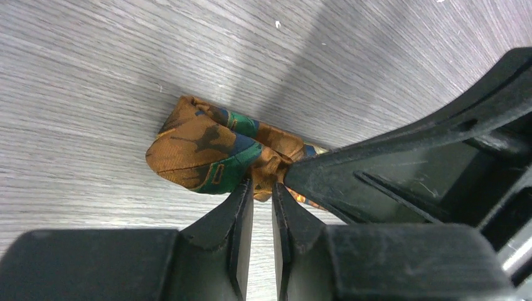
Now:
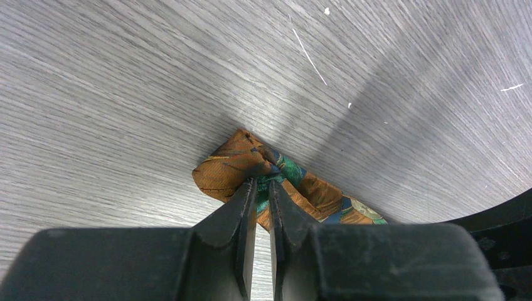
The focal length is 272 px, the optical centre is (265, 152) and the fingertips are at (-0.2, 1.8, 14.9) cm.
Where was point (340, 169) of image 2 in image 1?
[285, 103]
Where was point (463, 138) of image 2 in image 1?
[410, 59]
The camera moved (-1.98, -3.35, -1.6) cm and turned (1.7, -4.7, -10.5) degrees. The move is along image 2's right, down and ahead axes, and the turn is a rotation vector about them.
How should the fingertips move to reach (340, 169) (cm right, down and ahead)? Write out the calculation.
Same point in image 1: (285, 103)
Lens distortion: small
With the camera's turn undone = (285, 103) rotated by (-1.7, 4.7, 10.5) degrees = (315, 117)
Disparity in y = 117 − 169 = -52 px
Pixels from centre = 117 − 152 = -35 px
Depth = (focal length × move down − pixels from centre × move ahead) ÷ disparity = (272 × (-3.35) − (-35) × (-1.6)) ÷ (-52) = (-911.2 − 56) ÷ (-52) = -967.2 ÷ (-52) = 18.6 cm
Right of the camera = (x − centre x) × depth ÷ focal length = (340 − 265) × 18.6 ÷ 272 = 5.1 cm
Down from the camera = (y − centre y) × depth ÷ focal length = (169 − 152) × 18.6 ÷ 272 = 1.2 cm
From the fingertips = (right, down, depth) − fingertips = (5.1, 1.2, 18.6) − (-0.2, 1.8, 14.9) = (5.3, -0.6, 3.7) cm
Would closing now pinch that exact spot? no
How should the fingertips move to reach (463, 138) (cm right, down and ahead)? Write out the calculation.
Same point in image 1: (410, 59)
Lens distortion: small
With the camera's turn undone = (410, 59) rotated by (-1.7, 4.7, 10.5) degrees = (453, 94)
Disparity in y = 94 − 138 = -44 px
Pixels from centre = 94 − 152 = -58 px
Depth = (focal length × move down − pixels from centre × move ahead) ÷ disparity = (272 × (-3.35) − (-58) × (-1.6)) ÷ (-44) = (-911.2 − 92.8) ÷ (-44) = -1004 ÷ (-44) = 22.8 cm
Right of the camera ≈ 16.8 cm
Down from the camera ≈ -1.1 cm
From the fingertips = (right, down, depth) − fingertips = (16.8, -1.1, 22.8) − (-0.2, 1.8, 14.9) = (17.0, -2.9, 7.9) cm
Would closing now pinch that exact spot? no
